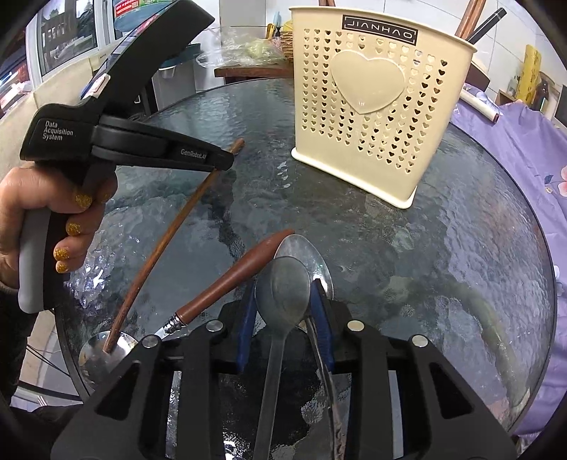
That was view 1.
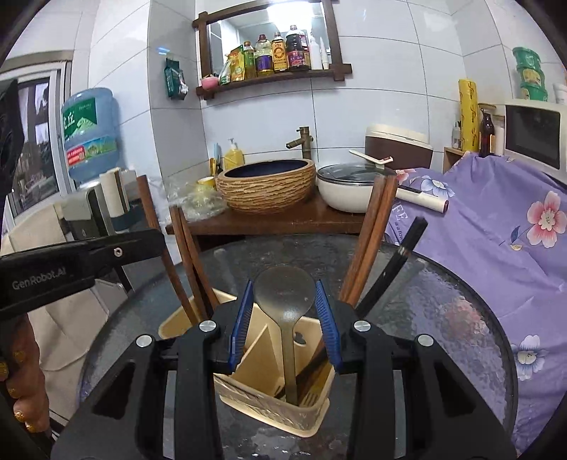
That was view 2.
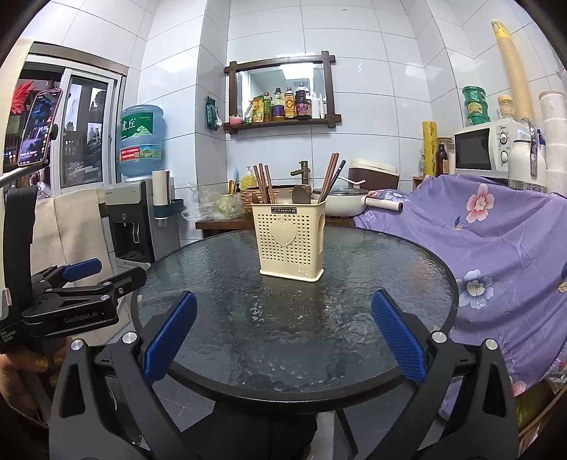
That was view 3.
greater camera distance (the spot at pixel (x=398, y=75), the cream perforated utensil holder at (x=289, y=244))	the spot at pixel (x=398, y=75)
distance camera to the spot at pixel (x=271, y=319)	317 millimetres
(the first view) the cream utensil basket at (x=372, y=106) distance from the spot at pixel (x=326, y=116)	45 millimetres
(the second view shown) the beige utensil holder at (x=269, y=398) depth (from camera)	99 millimetres
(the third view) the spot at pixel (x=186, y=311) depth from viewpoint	103 millimetres
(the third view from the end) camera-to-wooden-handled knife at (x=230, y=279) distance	126 millimetres
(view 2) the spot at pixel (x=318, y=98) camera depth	899 millimetres
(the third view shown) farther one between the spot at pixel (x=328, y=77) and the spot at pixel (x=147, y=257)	the spot at pixel (x=328, y=77)
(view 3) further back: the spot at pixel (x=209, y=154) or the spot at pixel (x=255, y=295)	the spot at pixel (x=209, y=154)
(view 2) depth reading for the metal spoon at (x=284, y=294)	122 millimetres
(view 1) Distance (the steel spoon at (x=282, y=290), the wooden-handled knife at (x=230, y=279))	33 millimetres
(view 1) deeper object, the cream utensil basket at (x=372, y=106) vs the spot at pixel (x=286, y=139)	the spot at pixel (x=286, y=139)
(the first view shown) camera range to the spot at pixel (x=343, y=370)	64 millimetres
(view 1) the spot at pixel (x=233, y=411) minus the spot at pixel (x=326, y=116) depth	-82 millimetres
